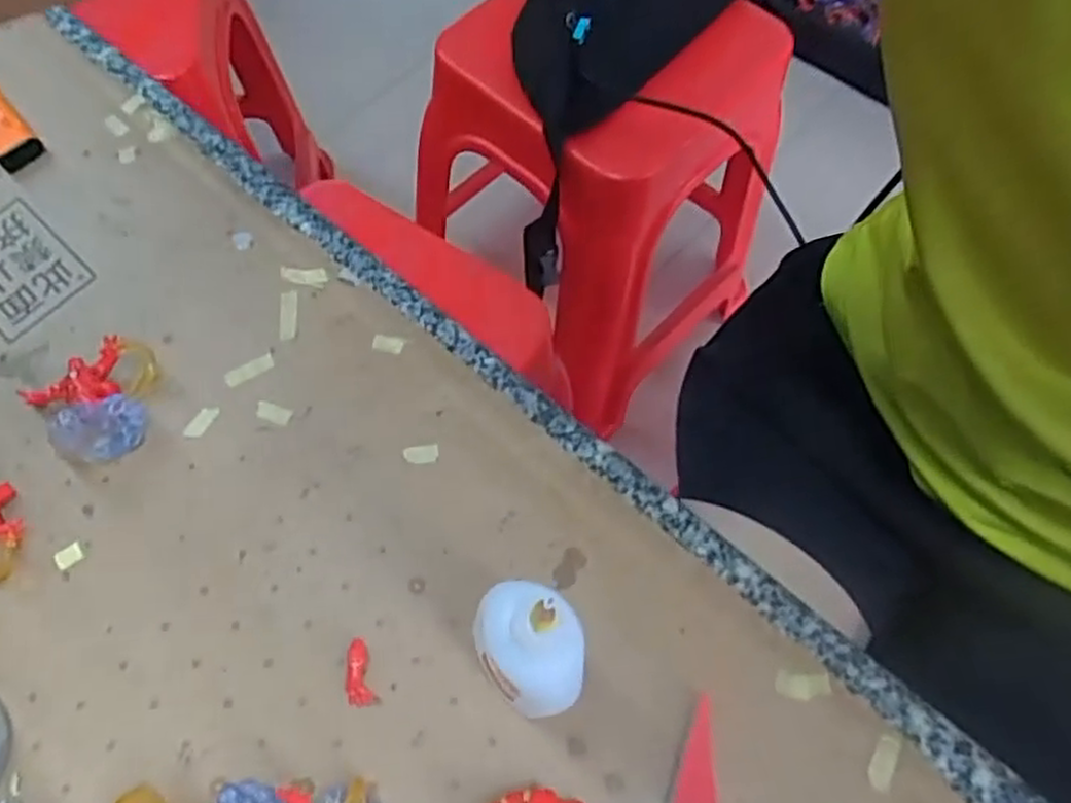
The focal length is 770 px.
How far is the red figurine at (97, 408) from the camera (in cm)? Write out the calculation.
Endpoints: (47, 432), (156, 361)
True size ≈ 5.6 cm
Apparent size = √((156 - 47)² + (432 - 361)²) = 130 px
Distance = focal length × true size / apparent size = 770 × 5.6 / 130 = 33.2 cm
